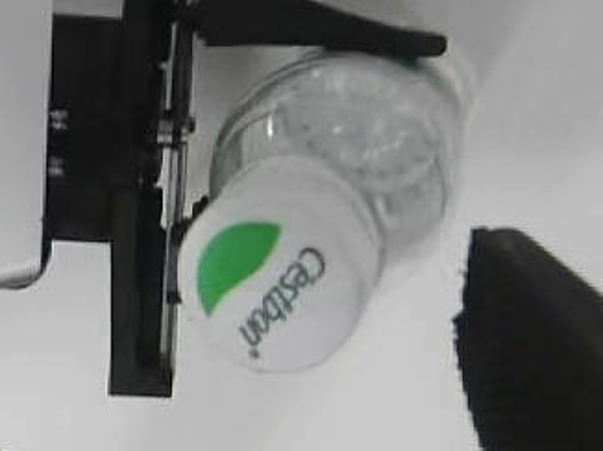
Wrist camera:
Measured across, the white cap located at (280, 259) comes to 0.03 m.
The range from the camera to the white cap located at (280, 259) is 0.15 m.
